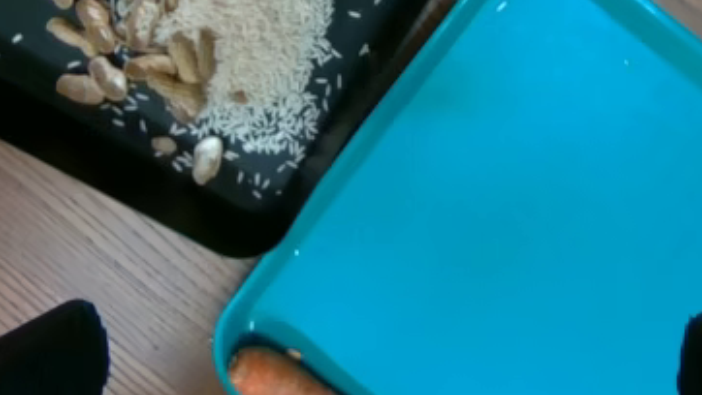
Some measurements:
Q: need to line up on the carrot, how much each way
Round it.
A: Left by 3 inches / down by 8 inches.
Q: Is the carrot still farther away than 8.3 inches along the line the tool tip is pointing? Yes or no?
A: No.
